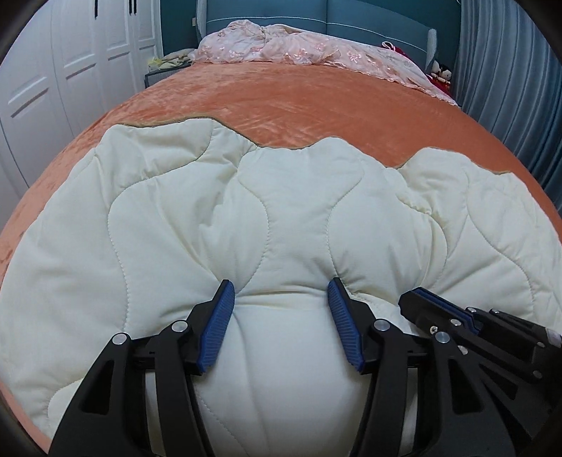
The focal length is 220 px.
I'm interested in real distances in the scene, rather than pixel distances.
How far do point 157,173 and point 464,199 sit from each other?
0.824ft

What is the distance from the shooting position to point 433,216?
0.143 meters

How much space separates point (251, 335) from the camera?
0.096m

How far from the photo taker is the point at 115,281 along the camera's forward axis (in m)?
0.098

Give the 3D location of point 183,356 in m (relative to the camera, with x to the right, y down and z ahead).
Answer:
(-0.035, 0.045, 0.062)

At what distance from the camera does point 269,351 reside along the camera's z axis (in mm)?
88

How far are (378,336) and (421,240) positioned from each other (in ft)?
0.315

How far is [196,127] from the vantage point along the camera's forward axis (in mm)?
158

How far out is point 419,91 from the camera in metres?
0.915

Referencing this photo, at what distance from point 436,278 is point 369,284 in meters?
0.055

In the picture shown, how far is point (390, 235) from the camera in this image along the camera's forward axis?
13.1cm

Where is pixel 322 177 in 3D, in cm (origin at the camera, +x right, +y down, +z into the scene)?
(3.1, -3.8, 15.6)

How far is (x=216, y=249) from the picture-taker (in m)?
0.126

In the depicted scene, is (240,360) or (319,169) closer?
(240,360)

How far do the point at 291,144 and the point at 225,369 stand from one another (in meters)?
0.267

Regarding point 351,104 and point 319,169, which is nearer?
point 319,169

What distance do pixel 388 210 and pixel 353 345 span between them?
10.3 centimetres

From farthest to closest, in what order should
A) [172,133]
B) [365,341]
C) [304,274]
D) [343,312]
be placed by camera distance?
[172,133]
[304,274]
[343,312]
[365,341]

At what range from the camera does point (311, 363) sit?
81 mm

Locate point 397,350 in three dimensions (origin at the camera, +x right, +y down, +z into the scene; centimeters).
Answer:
(4.0, 4.2, 5.9)

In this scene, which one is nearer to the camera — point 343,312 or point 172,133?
point 343,312

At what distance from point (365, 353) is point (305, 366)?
0.096 feet

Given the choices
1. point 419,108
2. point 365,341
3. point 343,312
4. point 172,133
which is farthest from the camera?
point 419,108
